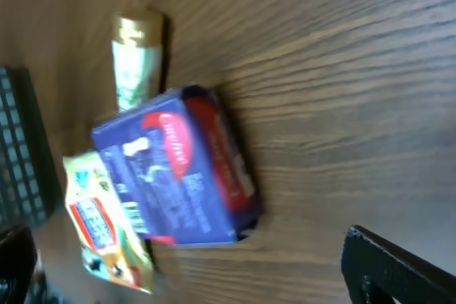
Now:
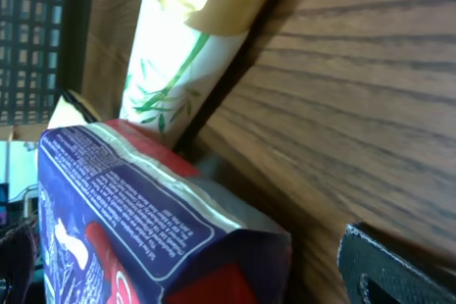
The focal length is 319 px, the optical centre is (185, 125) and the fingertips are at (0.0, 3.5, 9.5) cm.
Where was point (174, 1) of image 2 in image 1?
[128, 39]
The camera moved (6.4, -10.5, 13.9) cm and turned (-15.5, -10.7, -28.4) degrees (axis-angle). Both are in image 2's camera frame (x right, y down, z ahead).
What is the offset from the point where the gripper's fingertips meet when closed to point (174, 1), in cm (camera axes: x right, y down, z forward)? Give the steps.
Same point in image 1: (128, 39)
Lens distortion: small
With the camera's turn undone = (128, 39) rotated by (15.5, 10.7, 28.4) degrees = (259, -64)
Parallax in x = 259 - 174 = 85 px
Pixels from centre = 259 - 185 = 74 px
Depth = (focal length * move right - pixels from centre * move ahead) / parallax = (319 * 6.4 - 74 * 13.9) / 85 = (2041.6 - 1028.6) / 85 = 1013 / 85 = 11.9 cm
Right of the camera = (x - centre x) * depth / focal length = (174 - 185) * 11.9 / 319 = -0.4 cm
Down from the camera = (y - centre y) * depth / focal length = (1 - 125) * 11.9 / 319 = -4.6 cm
From the fingertips = (right, down, depth) - fingertips = (-0.4, -4.6, 11.9) - (0.0, 3.5, 9.5) = (-0.4, -8.1, 2.4) cm
Is that point where the fingertips would close? no
